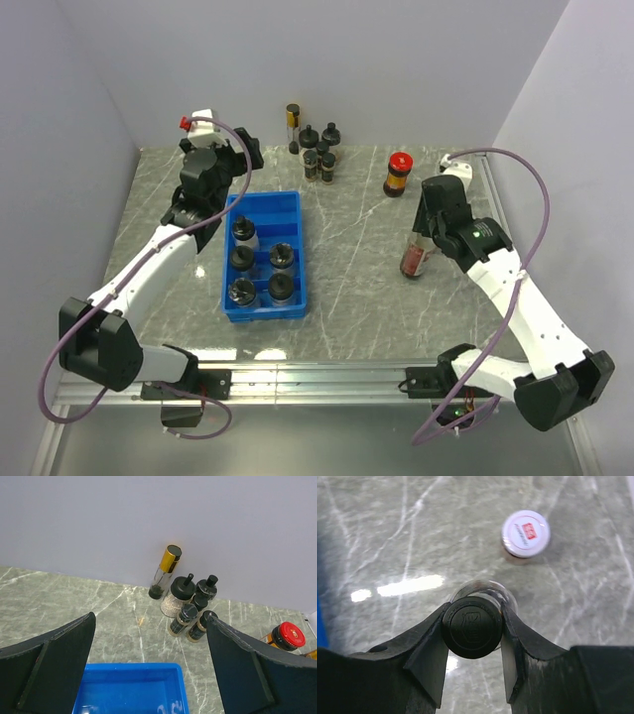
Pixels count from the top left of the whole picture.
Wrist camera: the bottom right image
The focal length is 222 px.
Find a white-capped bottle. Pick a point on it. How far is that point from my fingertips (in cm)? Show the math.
Where the fingertips would meet: pixel (475, 609), depth ≈ 14.9 cm
White-capped bottle: pixel (525, 534), depth ≈ 28.7 cm
Forward = object depth - fingertip depth = 28.7 - 14.9 = 13.8 cm
Right of the fingertips ≈ 6.1 cm
Down from the fingertips ≈ -7.9 cm
Straight-line distance = √(forward² + right² + down²) = √(13.8² + 6.1² + (-7.9)²) = 17.0 cm
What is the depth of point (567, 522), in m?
0.382
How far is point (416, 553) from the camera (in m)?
0.388
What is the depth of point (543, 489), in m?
0.387
